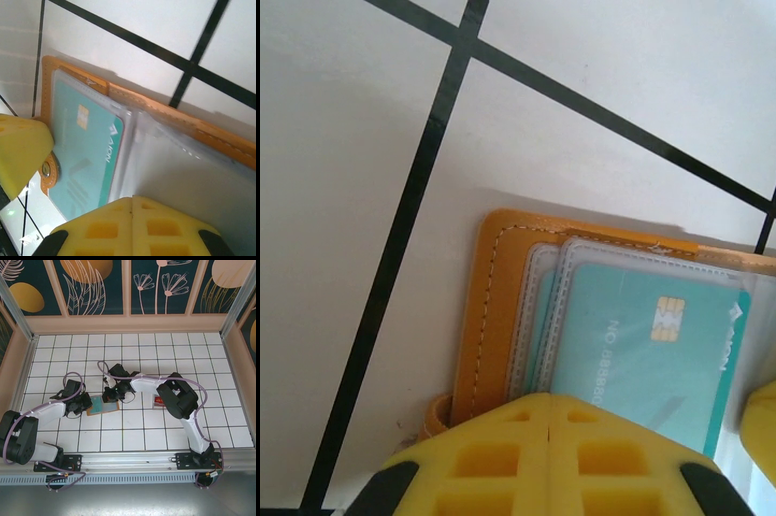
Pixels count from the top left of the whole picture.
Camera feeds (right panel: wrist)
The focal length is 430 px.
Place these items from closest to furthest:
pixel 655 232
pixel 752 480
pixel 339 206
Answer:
pixel 339 206
pixel 655 232
pixel 752 480

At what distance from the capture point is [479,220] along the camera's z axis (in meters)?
0.091

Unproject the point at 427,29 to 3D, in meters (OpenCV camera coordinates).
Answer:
(-0.017, -0.044, 0.082)

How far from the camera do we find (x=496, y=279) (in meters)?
0.091

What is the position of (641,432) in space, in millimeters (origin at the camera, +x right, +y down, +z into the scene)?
(21, 30, 72)

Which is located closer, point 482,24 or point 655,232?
point 482,24

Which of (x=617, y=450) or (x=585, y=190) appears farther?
(x=585, y=190)

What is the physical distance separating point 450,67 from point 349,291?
0.048 metres

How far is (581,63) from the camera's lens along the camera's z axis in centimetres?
9.4

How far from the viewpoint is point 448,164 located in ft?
0.285

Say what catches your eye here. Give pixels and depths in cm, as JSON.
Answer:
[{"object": "thin teal-grey plastic credit card", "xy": [642, 355], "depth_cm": 10.1}, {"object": "gold chip", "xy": [668, 319], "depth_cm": 10.2}]

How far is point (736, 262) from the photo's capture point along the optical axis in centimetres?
11.6

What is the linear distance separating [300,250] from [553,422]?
0.183 ft

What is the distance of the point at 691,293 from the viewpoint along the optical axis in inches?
4.10

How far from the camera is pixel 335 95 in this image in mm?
78

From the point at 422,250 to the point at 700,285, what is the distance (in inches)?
2.68

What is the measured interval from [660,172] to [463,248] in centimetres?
5.4

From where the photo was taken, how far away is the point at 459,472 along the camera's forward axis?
0.070 metres
